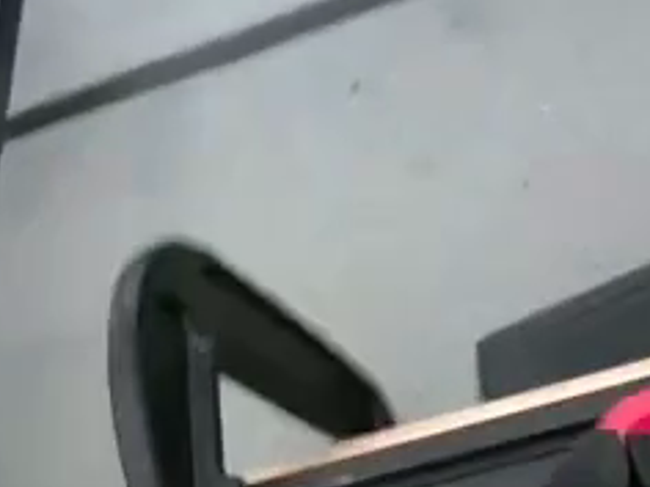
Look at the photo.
The estimated depth of the point at (81, 174) from the camera is 165 cm.
The distance between the lens and the point at (246, 48) is 161 cm.
The straight-line distance between the point at (337, 480) and the point at (81, 174) is 150 cm.
